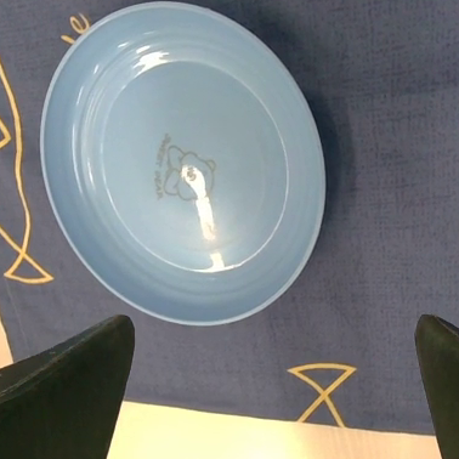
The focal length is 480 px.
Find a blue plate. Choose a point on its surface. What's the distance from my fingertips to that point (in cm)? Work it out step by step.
Where the fingertips would meet: pixel (273, 322), depth ≈ 14.9 cm
Blue plate: pixel (183, 171), depth ≈ 31.6 cm
Forward = object depth - fingertip depth = 31.6 - 14.9 = 16.7 cm
Right of the fingertips ≈ -6.4 cm
Down from the fingertips ≈ -7.7 cm
Total distance = sqrt(forward^2 + right^2 + down^2) = sqrt(16.7^2 + (-6.4)^2 + (-7.7)^2) = 19.5 cm
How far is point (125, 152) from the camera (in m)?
0.32
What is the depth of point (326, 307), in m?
0.32
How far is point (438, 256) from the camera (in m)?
0.28
